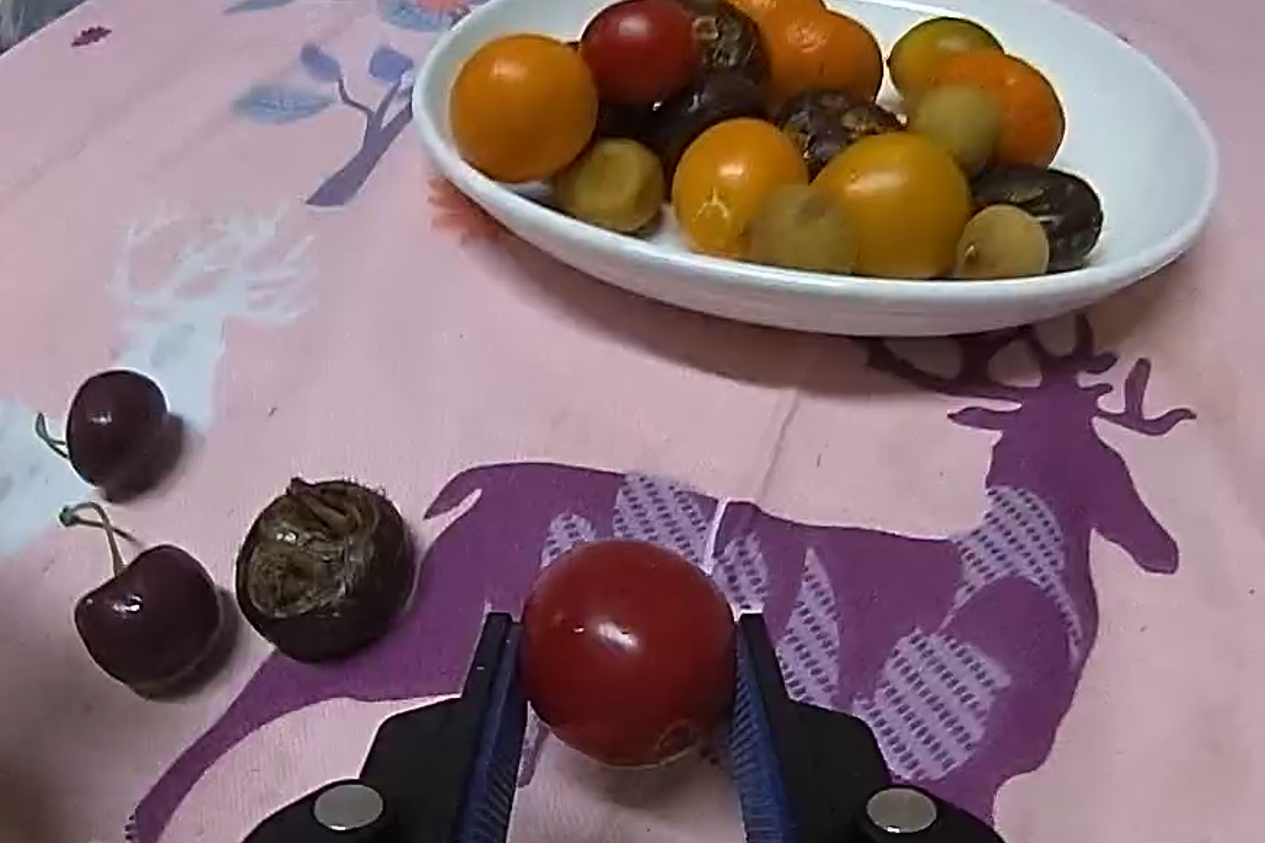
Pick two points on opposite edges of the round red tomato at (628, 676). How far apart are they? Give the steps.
Actual size ≈ 3.1 cm
Endpoints: (628, 540), (628, 768)
Size in pixels = 768 - 540 = 228 px
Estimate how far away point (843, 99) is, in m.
0.239
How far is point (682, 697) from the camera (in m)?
0.111
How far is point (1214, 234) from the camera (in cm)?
24.5
